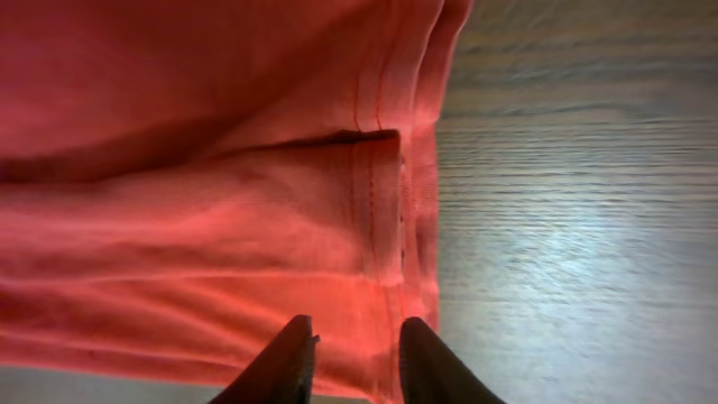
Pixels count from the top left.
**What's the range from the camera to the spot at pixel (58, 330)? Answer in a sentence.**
The spot at pixel (58, 330) has a depth from the camera of 0.18m.

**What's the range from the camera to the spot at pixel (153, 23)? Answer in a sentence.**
The spot at pixel (153, 23) has a depth from the camera of 0.12m.

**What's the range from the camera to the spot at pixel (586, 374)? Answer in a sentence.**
The spot at pixel (586, 374) has a depth from the camera of 0.16m.

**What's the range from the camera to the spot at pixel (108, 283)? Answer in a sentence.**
The spot at pixel (108, 283) has a depth from the camera of 0.17m.

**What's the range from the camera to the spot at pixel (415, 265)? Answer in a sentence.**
The spot at pixel (415, 265) has a depth from the camera of 0.14m.

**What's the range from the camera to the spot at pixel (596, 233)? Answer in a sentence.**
The spot at pixel (596, 233) has a depth from the camera of 0.13m.

